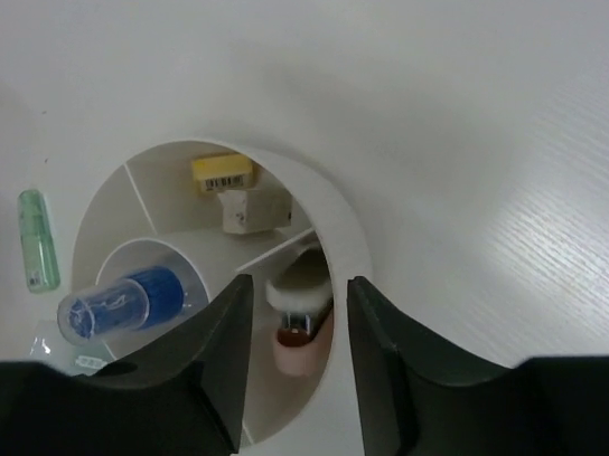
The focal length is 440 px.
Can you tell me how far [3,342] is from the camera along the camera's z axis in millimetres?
395

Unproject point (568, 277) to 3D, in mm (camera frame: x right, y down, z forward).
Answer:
(138, 26, 228)

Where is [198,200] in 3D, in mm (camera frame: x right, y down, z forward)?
(-57, -15, 237)

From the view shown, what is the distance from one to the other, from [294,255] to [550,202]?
137 mm

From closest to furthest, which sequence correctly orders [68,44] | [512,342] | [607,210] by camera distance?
[607,210]
[512,342]
[68,44]

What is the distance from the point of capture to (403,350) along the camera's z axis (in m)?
0.083

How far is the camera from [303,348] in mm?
192

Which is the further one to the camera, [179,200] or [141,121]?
[141,121]

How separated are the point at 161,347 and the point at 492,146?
21.1 cm

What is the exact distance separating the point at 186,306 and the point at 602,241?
20.6 centimetres

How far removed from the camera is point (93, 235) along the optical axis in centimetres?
23.5

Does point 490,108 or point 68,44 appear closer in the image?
point 490,108

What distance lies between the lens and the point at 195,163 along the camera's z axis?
226 millimetres

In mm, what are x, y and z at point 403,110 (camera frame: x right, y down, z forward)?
(58, -69, 254)

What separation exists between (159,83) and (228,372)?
27.3 cm

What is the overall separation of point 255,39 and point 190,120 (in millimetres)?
71

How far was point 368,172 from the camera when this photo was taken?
0.264m

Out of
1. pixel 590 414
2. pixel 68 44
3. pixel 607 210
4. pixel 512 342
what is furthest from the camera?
pixel 68 44

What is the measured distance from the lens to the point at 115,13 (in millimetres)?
327

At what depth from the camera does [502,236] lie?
0.239 metres

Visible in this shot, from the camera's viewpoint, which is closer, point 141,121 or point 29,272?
point 141,121

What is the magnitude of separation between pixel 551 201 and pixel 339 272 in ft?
0.412

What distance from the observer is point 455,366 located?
7.3cm
